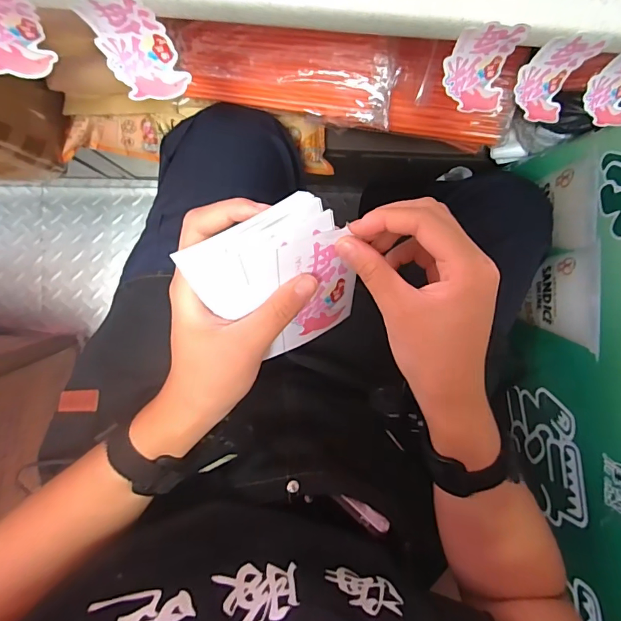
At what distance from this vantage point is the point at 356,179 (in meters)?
0.971

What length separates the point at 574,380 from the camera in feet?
1.647

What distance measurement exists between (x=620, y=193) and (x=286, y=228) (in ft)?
1.278

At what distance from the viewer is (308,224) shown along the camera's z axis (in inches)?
9.47

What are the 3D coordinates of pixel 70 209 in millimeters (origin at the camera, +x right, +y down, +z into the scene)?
(-542, -238, 975)

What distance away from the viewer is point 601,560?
1.569 ft

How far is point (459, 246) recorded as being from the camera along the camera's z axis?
230 mm

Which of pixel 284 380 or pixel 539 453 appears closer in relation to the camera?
pixel 284 380

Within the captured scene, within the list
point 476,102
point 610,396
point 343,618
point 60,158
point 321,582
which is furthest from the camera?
point 60,158

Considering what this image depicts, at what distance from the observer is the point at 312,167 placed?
60.4 centimetres

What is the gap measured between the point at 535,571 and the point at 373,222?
28.5 cm

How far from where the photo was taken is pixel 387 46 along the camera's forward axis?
41.4 centimetres

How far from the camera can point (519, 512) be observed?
0.327 m

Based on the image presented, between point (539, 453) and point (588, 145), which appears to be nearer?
point (588, 145)

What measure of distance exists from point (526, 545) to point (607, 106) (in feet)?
1.173

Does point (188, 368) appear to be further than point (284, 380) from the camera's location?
No

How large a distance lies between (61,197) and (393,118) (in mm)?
811

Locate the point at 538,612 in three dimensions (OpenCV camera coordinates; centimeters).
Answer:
(16.4, 21.1, 33.0)

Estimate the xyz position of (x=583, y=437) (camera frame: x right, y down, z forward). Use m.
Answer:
(0.309, 0.138, 0.493)

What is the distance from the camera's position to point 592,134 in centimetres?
45.0

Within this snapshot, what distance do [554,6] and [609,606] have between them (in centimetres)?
56.7

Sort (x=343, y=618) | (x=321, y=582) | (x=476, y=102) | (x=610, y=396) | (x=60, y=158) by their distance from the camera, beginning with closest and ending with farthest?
(x=343, y=618) < (x=321, y=582) < (x=476, y=102) < (x=610, y=396) < (x=60, y=158)

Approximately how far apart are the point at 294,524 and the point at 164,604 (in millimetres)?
112
